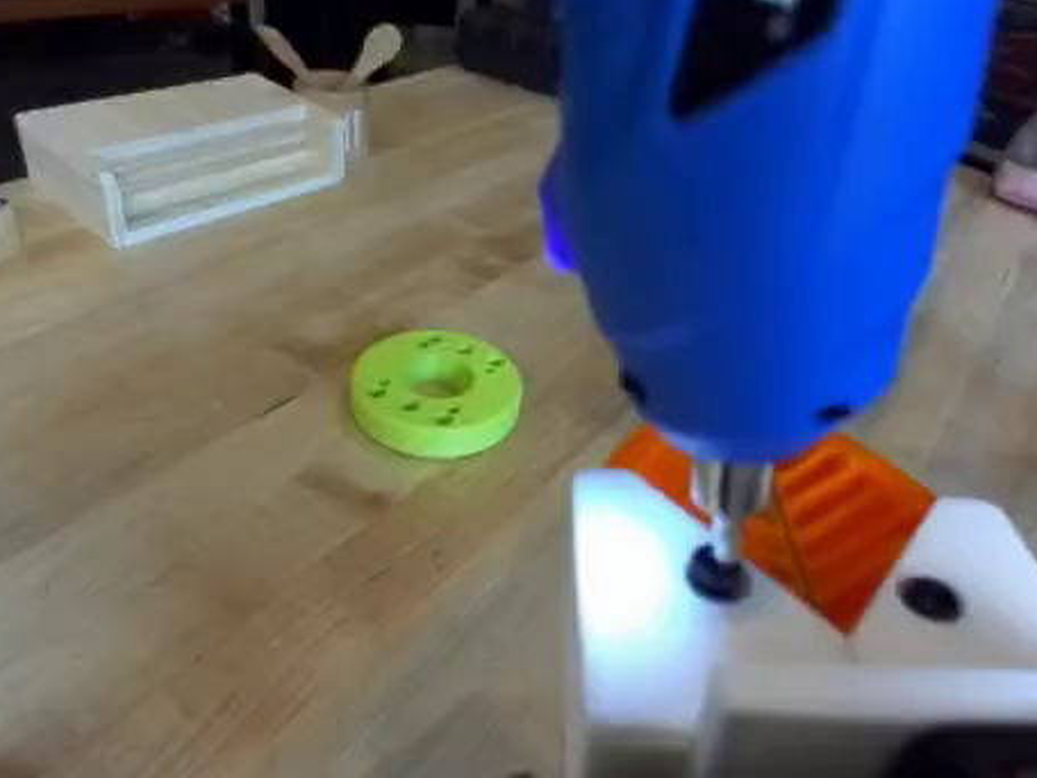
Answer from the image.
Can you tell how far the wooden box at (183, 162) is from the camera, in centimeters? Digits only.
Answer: 57.1
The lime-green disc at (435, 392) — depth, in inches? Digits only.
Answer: 17.7
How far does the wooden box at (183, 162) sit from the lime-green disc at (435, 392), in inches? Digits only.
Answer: 10.7
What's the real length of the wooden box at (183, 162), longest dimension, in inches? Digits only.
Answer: 8.7
